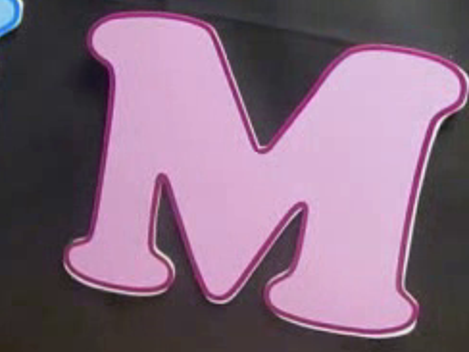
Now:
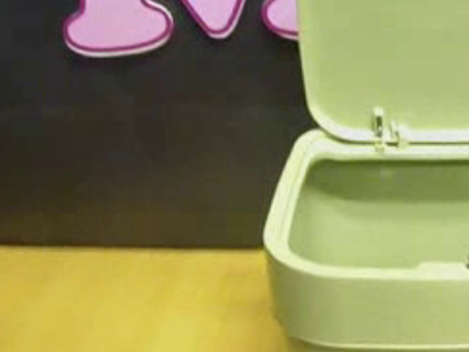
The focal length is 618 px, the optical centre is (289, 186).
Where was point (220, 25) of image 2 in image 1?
[220, 292]
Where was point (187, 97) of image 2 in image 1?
[169, 347]
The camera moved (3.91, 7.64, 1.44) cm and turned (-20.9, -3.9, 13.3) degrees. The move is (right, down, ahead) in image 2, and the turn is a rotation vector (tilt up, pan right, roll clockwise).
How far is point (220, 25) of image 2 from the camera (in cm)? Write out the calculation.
In image 1: (220, 292)
Lens distortion: too large to triangulate
Depth by eye ≈ 57.1 cm
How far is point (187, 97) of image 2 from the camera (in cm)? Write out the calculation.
In image 1: (169, 347)
Lens distortion: too large to triangulate
Depth by eye ≈ 62.5 cm
